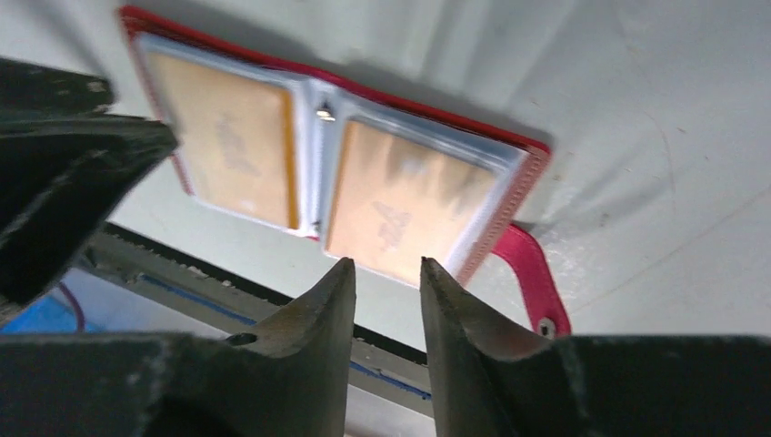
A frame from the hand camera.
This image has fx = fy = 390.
**Sideways, where's the gold credit card located at 410,191 compared to the fingertips?**
0.9 cm to the right.

**In gripper-forward terms, how far away is the gold credit card located at 410,191 from the tips?**
Approximately 2.3 cm.

